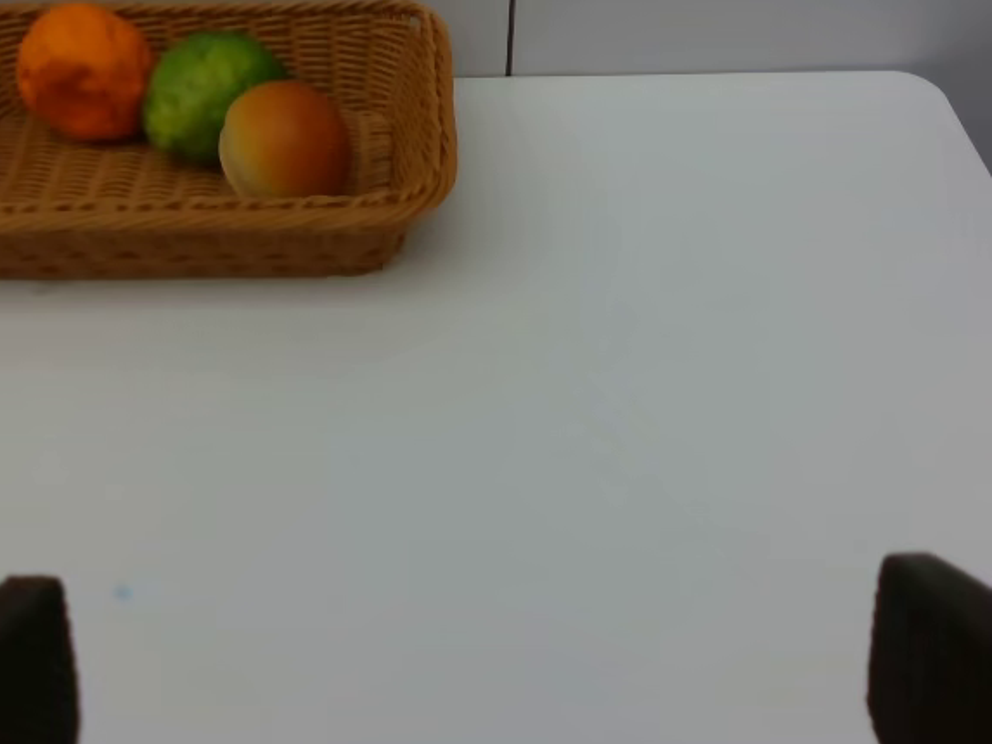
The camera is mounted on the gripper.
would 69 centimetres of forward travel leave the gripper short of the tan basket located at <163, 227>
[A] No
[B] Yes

[A]

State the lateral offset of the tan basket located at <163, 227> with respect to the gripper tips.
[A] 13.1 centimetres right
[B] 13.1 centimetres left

[B]

